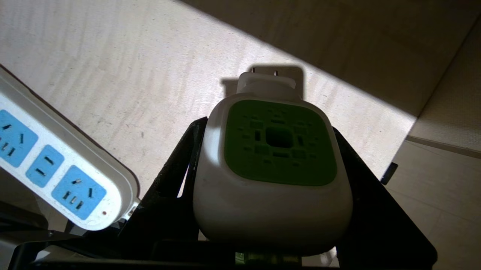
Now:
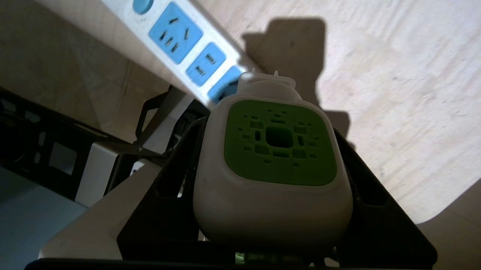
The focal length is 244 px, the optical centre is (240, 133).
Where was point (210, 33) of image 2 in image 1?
[45, 136]
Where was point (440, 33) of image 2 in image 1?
hidden
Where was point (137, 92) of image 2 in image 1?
hidden
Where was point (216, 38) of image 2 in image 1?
[52, 141]
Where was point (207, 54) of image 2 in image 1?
[45, 156]
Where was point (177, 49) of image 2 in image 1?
[13, 153]
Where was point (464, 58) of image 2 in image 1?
hidden
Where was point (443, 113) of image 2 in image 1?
hidden
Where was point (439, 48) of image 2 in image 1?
hidden
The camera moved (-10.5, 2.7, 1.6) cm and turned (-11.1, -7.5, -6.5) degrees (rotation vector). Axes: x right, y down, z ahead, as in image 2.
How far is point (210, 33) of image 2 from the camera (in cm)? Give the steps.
Match in image 1: (45, 136)
Lens distortion: small
Corrected for the turn = (45, 136) rotated by (11.1, 7.5, 6.5) degrees = (92, 71)
Shift in x = 92 − 210 = -118 px
Pixels from centre = 92 − 240 = -148 px
Depth = (focal length × move right − pixels from centre × move ahead) ÷ shift = (244 × (-10.5) − (-148) × 1.6) ÷ (-118) = (-2562 − (-236.8)) ÷ (-118) = -2325.2 ÷ (-118) = 19.7 cm
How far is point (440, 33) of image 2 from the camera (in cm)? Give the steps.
Match in image 1: hidden, so can't triangulate
Estimated depth ≈ 19.0 cm
